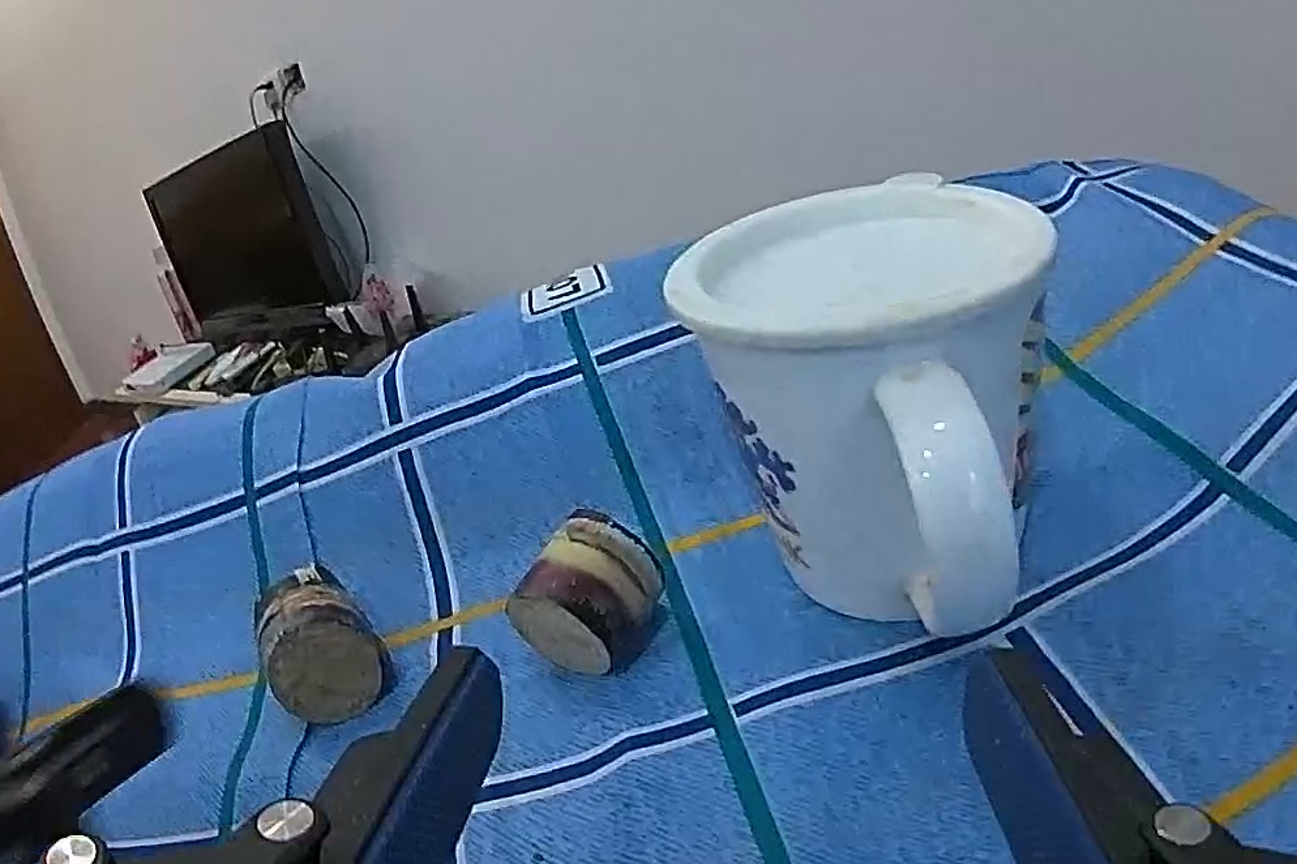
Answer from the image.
Reading the picture as a north-up map, is the white mug further south than the small cork-like cylinder located at <585, 607>?
(a) no (b) yes
Answer: (a) no
If this image were projected onto a see-through screen, is the white mug on the left or right for viewers behind the screen?
(a) right (b) left
Answer: (b) left
If the photo were flipped upside down, which of the white mug or the small cork-like cylinder located at <585, 607> would end up nearer the bottom edge?
(a) the small cork-like cylinder (b) the white mug
Answer: (b) the white mug
Suppose the camera faces due south. Is the small cork-like cylinder located at <585, 607> on the west or east side of the white mug?
(a) east (b) west
Answer: (a) east
If a robot planned a grasp for the small cork-like cylinder located at <585, 607> assuming it was the size of the white mug, would it overestimate or underestimate the object's width?
(a) overestimate (b) underestimate
Answer: (a) overestimate
